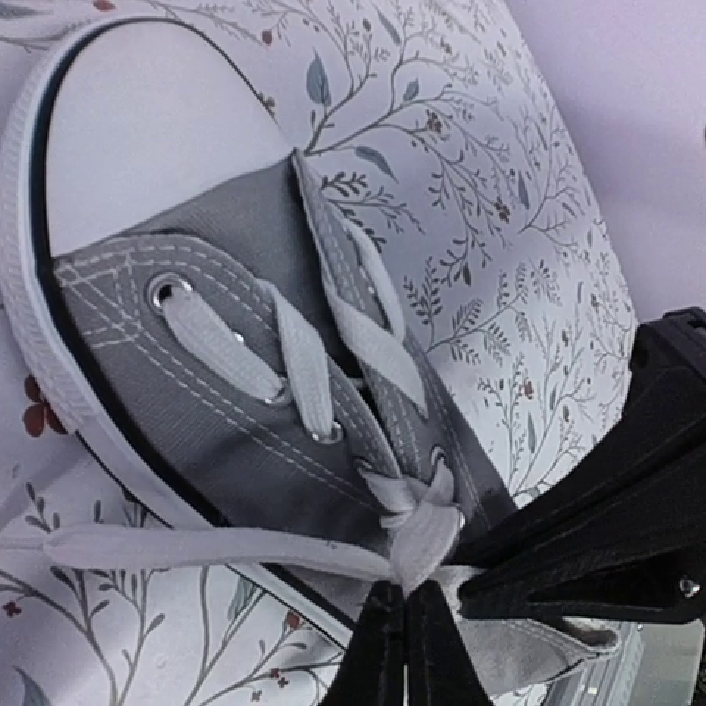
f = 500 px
Is the robot's tool lined up with the grey sneaker at pixel column 211, row 327, allowing 33 mm of error? (Y/N)
=> N
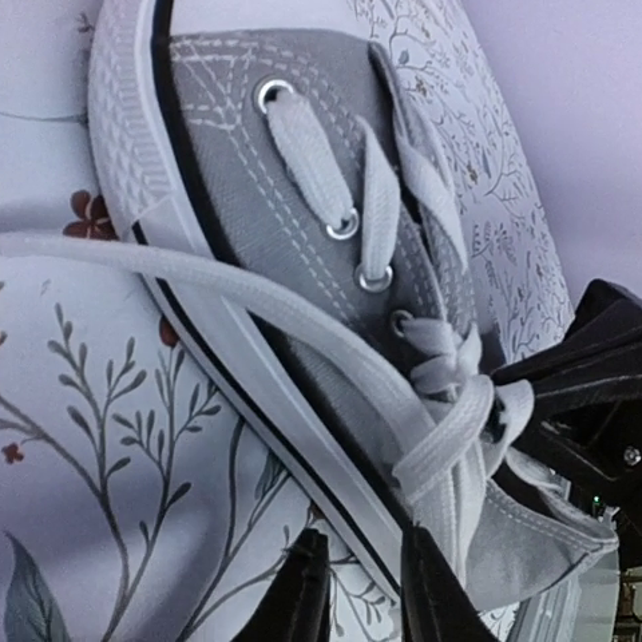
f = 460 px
Is the robot's tool lined up with the grey sneaker, allowing 50 mm of error? (Y/N)
=> N
